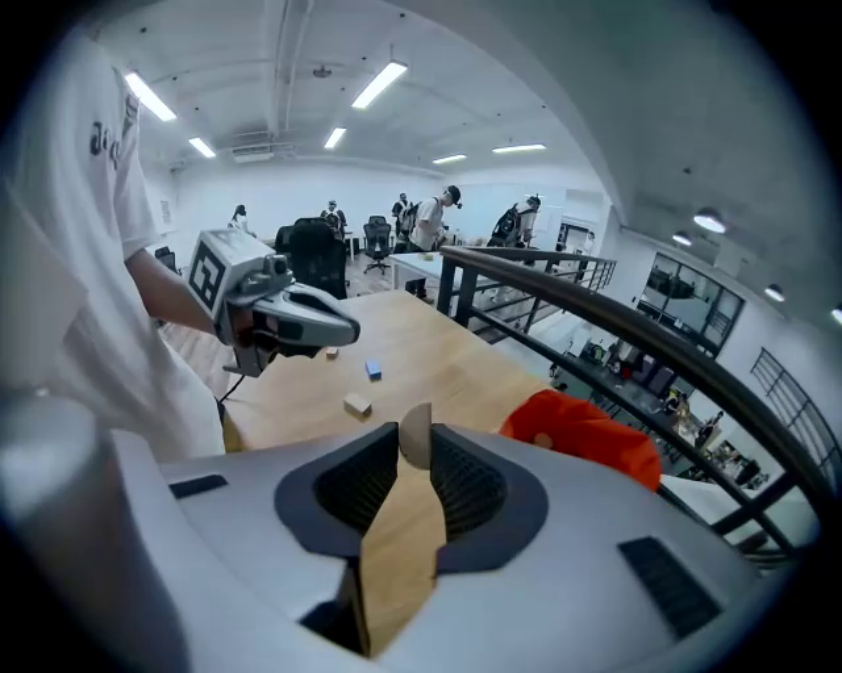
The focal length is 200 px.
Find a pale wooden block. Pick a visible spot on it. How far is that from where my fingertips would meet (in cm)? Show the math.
Where the fingertips would meet: at (403, 424), depth ≈ 10.7 cm
Pale wooden block: at (413, 435), depth ≈ 9.5 cm
Ahead = object depth − fingertip depth = 9.5 − 10.7 = -1.2 cm
Right of the fingertips ≈ 0.6 cm
Down from the fingertips ≈ 0.0 cm
Distance = √(ahead² + right² + down²) = √((-1.2)² + 0.6² + 0.0²) = 1.3 cm
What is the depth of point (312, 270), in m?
1.165
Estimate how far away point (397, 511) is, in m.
0.256
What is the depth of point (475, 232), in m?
5.359
